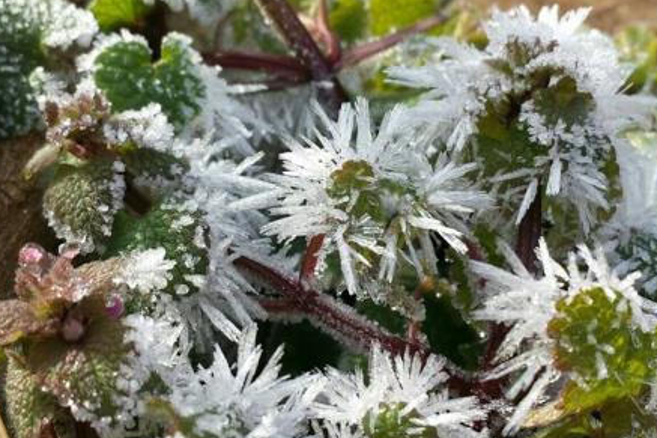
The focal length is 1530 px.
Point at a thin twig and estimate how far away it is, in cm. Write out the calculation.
Position in the image: (346, 322)
Opposite edges: (238, 265), (496, 395)
Span in the image = √((496 - 238)² + (395 - 265)²) = 289 px
Real span ≈ 2.6 cm
Depth = focal length × real span / span in the image = 1530 × 2.6 / 289 = 13.8 cm
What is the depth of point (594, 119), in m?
0.139
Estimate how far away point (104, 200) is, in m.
0.136
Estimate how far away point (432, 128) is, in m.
0.141
